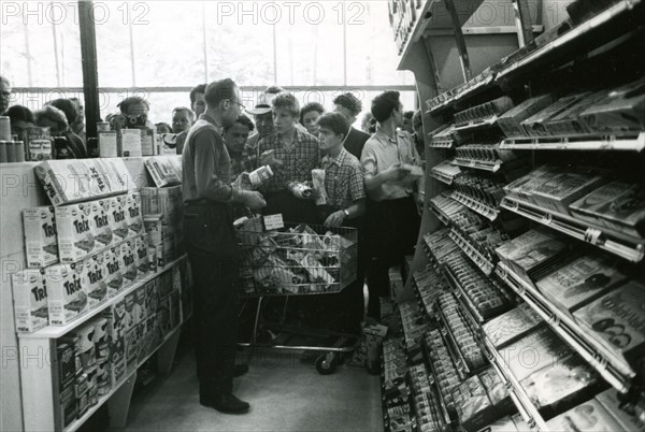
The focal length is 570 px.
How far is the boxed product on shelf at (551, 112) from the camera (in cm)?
176.7
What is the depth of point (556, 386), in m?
1.663
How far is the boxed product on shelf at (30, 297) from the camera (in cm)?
260.5
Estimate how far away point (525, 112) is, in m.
2.020
